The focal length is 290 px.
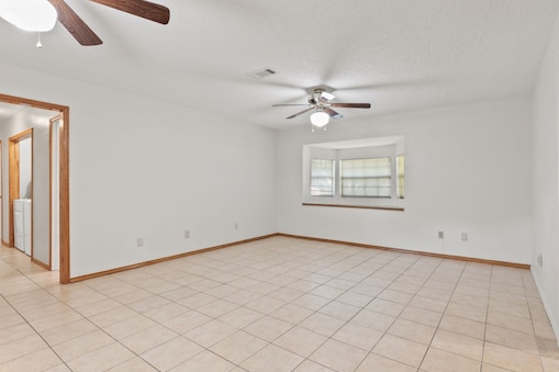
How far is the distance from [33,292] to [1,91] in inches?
87.8

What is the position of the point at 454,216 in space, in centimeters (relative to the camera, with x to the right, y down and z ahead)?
(285, 50, 446)

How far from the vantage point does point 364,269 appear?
4055 mm

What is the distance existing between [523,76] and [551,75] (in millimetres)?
1173

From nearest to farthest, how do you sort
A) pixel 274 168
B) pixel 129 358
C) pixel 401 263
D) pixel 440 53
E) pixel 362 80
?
pixel 129 358
pixel 440 53
pixel 362 80
pixel 401 263
pixel 274 168

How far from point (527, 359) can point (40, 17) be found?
369 centimetres

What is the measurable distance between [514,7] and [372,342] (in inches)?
108

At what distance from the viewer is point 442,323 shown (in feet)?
7.94

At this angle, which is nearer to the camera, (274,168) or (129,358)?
(129,358)

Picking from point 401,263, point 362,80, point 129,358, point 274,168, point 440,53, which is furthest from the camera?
point 274,168

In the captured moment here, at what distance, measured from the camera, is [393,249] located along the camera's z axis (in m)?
5.10

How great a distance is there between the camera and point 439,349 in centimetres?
204

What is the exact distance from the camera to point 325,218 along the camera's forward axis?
608cm

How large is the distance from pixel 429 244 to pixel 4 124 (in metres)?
8.53

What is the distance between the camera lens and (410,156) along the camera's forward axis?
4.90 meters

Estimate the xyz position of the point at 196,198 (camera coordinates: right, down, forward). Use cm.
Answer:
(-144, 22, 516)

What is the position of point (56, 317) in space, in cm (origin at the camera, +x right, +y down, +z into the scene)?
(-203, 122, 277)

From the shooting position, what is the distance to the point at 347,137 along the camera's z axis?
5717 millimetres

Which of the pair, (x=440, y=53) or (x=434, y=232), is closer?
(x=440, y=53)

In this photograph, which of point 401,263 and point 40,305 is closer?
point 40,305

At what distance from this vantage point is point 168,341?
2.29 m

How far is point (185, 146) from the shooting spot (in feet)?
16.4

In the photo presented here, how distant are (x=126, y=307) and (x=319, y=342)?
77.2 inches
